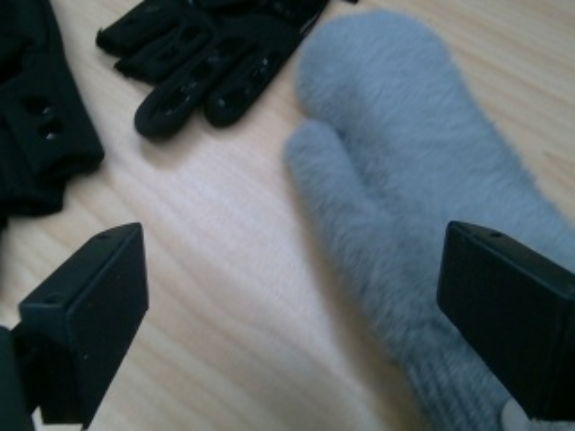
Please tell me the depth of the point at 291,331 as seen from the camera.
15.2 cm
Give me the range from the camera to the mitten at 419,205.
15.2 cm
Between the mitten at 419,205 and the black gloves at 209,54, what's the distance?
12.6 cm
What's the camera depth reading for the black gloves at 209,54?
19.4 cm
How far does the camera sit from the point at 153,354?
14.0 cm
is the point at 157,225 behind the point at 45,316 depth-wise
Reply YES or NO.
YES
